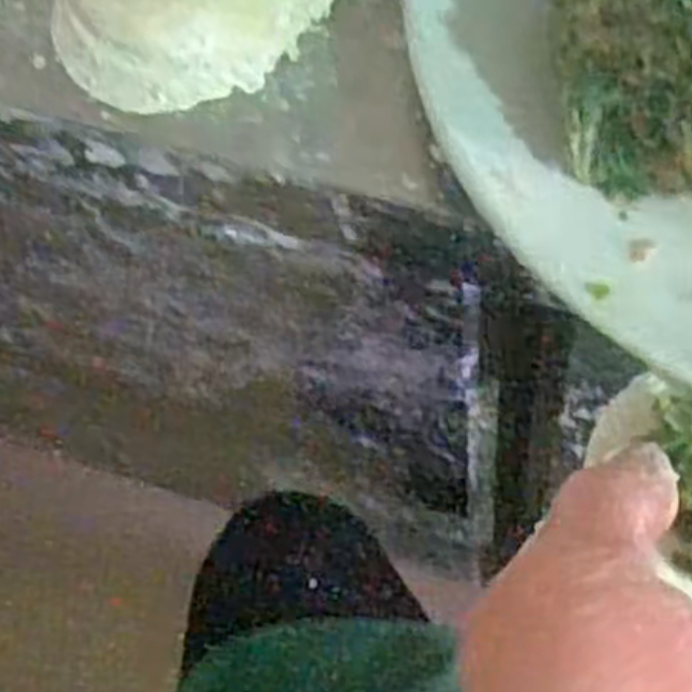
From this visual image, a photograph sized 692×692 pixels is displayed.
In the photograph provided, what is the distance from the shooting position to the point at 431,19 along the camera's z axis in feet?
1.057

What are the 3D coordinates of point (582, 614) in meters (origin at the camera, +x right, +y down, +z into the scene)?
(0.044, 0.050, 0.202)

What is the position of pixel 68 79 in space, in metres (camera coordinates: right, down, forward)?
(-0.086, -0.083, 0.354)

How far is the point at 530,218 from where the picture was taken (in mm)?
291

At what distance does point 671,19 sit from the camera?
264mm

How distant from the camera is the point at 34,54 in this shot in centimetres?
35.8

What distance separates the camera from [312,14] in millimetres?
345

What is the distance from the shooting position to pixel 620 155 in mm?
295

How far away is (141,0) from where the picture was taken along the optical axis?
1.113 ft

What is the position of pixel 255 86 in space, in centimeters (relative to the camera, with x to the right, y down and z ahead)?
(-2.8, -7.9, 34.6)

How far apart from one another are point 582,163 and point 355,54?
0.298 ft

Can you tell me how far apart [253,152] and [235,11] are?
4.1 centimetres

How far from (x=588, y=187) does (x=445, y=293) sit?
112mm

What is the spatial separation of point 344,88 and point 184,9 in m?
0.052

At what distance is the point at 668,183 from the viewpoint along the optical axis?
302 millimetres

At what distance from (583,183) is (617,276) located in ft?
0.097

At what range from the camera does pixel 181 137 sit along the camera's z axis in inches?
13.40
